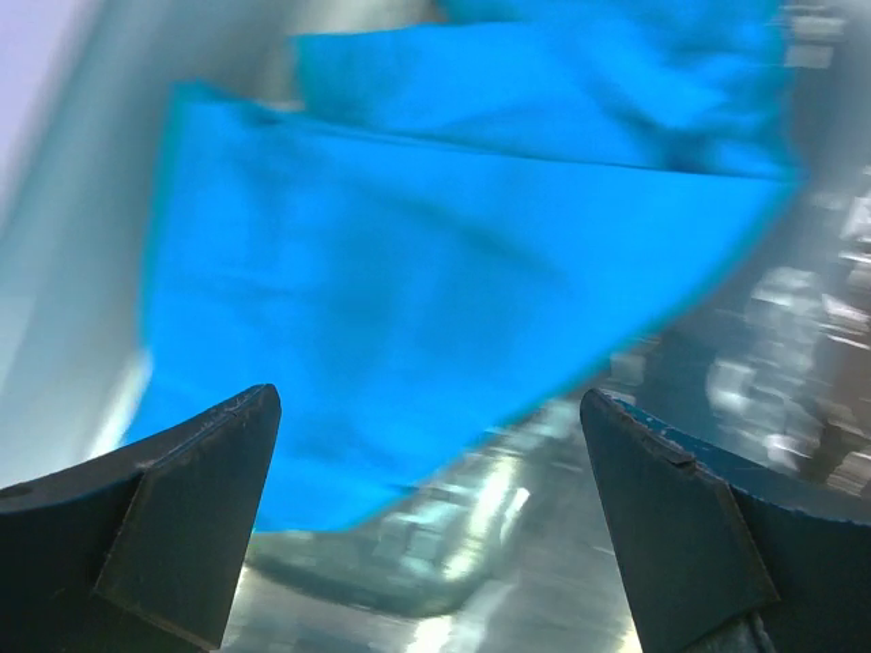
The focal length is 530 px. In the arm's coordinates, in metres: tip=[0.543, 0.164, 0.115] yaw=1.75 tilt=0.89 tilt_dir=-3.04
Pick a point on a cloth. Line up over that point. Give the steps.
Cloth: pixel (491, 200)
Spot straight below the gripper: (416, 381)
Error right in the picture ≈ 0.027 m
Error up in the picture ≈ 0.068 m
Picture right, in the arm's axes = (cos(yaw), sin(yaw)) = (cos(1.75), sin(1.75)) = (-0.178, 0.984)
Picture up, in the arm's axes = (-sin(yaw), cos(yaw)) = (-0.984, -0.178)
Move = error right × picture right + error up × picture up = 0.027 × (-0.178, 0.984) + 0.068 × (-0.984, -0.178) = (-0.072, 0.014) m
New position = tip + move = (0.543, 0.164) + (-0.072, 0.014) = (0.471, 0.178) m
Length of the move = √((-0.072)² + 0.014²) = 0.073 m
Lined up before moving (within 0.02 m)? 0.073 ≥ 0.02, so no
